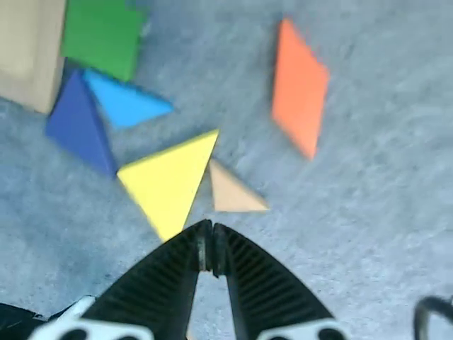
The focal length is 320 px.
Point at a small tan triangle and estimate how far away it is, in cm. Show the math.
Location: (230, 193)
Endpoints: (217, 211), (241, 181)
Apparent size = sqrt((241 - 217)**2 + (211 - 181)**2) = 38 px
True size ~ 2.5 cm
Distance from the camera = focal length * true size / apparent size = 320 * 2.5 / 38 = 21.1 cm
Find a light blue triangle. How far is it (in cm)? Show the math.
Location: (124, 103)
Endpoints: (112, 124), (131, 84)
Apparent size = sqrt((131 - 112)**2 + (124 - 84)**2) = 44 px
True size ~ 2.5 cm
Distance from the camera = focal length * true size / apparent size = 320 * 2.5 / 44 = 18.2 cm
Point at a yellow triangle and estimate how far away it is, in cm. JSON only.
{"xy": [170, 180], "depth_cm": 19.6}
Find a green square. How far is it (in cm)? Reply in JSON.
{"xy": [102, 36], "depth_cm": 15.9}
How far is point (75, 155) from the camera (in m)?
0.193
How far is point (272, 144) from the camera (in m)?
0.189
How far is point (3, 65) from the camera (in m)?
0.177
